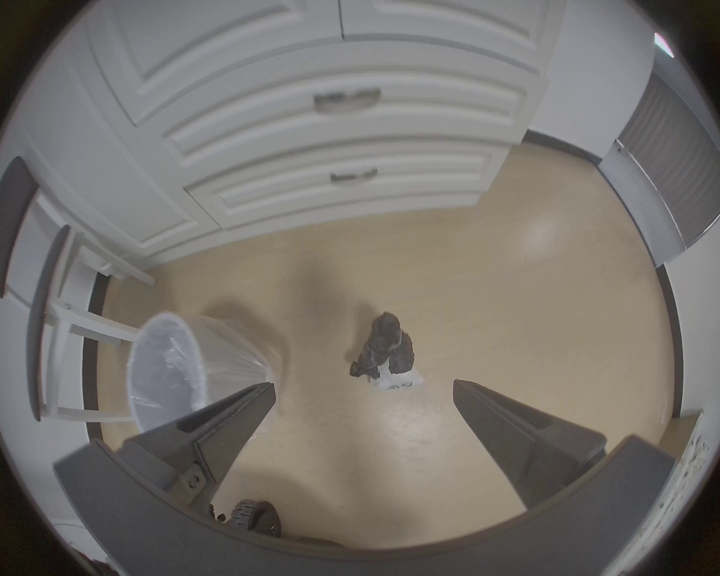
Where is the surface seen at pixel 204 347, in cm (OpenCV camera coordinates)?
(-21.5, 8.2, 21.8)

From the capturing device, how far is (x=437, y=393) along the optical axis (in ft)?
1.269

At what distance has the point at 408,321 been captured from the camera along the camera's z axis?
451 millimetres

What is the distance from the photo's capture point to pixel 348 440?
0.361 m

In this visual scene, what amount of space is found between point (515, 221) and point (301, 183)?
2.277 ft

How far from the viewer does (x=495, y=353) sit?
40.8 centimetres

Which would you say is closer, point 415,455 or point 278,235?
point 415,455

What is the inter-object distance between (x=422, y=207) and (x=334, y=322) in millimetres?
429

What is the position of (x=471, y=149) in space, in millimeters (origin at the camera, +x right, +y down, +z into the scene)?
(260, -324, 355)

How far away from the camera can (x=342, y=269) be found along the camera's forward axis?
1.673 ft

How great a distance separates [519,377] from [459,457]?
0.807ft

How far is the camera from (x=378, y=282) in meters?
0.491

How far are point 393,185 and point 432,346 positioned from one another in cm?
40.6

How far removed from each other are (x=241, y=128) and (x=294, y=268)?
0.356 m

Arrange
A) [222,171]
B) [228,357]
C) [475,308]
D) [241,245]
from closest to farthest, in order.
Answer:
[228,357], [222,171], [475,308], [241,245]

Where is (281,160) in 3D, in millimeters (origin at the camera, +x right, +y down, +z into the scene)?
(-165, -266, 343)

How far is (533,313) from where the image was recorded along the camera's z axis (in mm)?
434

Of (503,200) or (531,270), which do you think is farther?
(503,200)

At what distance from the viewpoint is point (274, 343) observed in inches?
17.63

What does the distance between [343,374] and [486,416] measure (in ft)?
1.285

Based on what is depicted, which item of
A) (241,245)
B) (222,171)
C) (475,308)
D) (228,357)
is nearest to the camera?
(228,357)

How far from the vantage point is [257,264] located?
1.749 ft

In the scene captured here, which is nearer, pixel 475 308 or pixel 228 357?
pixel 228 357
